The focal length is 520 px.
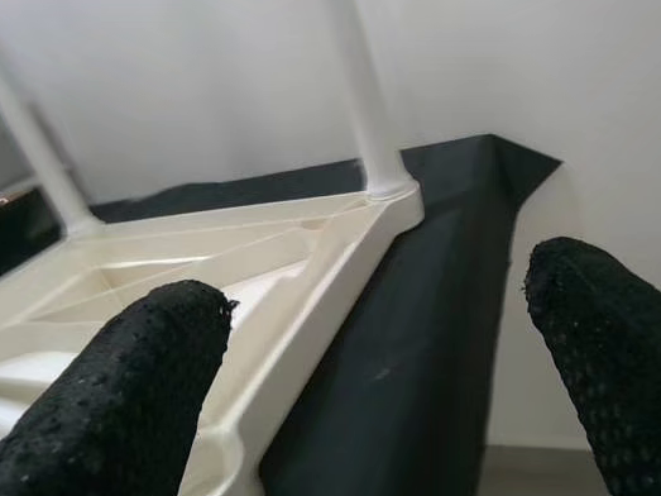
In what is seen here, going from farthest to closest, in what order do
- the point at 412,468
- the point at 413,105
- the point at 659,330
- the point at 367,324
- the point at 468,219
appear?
the point at 413,105, the point at 468,219, the point at 367,324, the point at 412,468, the point at 659,330

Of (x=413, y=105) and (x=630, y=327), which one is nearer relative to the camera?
(x=630, y=327)

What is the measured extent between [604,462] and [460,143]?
0.668 meters

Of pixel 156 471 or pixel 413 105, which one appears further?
pixel 413 105

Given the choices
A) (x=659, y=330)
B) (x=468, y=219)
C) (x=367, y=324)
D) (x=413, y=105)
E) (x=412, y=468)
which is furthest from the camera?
(x=413, y=105)

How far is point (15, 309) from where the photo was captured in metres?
0.572

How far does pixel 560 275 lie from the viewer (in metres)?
0.089

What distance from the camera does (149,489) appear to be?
6.9cm

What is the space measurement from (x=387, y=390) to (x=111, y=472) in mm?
266

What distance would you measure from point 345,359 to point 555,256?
0.881ft

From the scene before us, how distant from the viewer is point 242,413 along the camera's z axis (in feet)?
0.889

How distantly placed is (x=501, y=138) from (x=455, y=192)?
0.612ft

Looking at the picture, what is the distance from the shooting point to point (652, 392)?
2.53 inches

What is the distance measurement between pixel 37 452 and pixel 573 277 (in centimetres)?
8.0

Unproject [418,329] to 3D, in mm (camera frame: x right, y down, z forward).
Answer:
(62, 57, 359)

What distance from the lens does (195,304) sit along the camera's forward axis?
0.297 feet

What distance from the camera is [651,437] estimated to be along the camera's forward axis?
0.065 m

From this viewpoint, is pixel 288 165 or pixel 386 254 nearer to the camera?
pixel 386 254

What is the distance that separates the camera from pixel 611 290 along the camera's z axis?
3.05 inches

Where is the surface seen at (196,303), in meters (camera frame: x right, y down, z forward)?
(-0.023, 0.010, 0.091)

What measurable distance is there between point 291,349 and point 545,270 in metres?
0.242

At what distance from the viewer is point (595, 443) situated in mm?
77

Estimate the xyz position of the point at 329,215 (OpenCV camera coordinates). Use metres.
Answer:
(-0.001, -0.033, 0.530)
